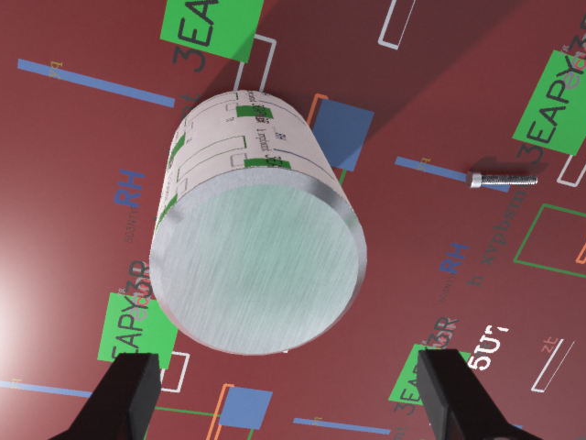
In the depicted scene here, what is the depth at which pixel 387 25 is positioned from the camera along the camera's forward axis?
264 mm

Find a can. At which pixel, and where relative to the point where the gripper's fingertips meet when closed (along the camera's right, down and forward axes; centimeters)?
[253,229], offset (-1.2, -3.4, 4.1)

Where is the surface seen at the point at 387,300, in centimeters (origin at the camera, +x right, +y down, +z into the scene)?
(5.7, 4.8, 33.5)

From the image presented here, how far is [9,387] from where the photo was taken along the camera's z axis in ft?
1.07

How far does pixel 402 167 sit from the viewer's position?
298 mm

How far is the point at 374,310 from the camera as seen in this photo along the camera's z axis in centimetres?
33.7

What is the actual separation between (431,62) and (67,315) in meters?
0.24

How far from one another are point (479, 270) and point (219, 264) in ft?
0.67

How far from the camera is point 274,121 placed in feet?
0.73

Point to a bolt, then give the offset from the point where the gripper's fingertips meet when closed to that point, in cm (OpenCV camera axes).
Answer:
[478, 180], offset (9.9, -5.8, 15.8)

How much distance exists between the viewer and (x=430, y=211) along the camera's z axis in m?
0.31

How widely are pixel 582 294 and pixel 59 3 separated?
0.34 metres

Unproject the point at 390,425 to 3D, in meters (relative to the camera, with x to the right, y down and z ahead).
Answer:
(0.067, 0.141, 0.383)

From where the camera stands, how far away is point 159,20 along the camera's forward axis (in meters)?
0.25

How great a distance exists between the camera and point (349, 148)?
0.29 meters
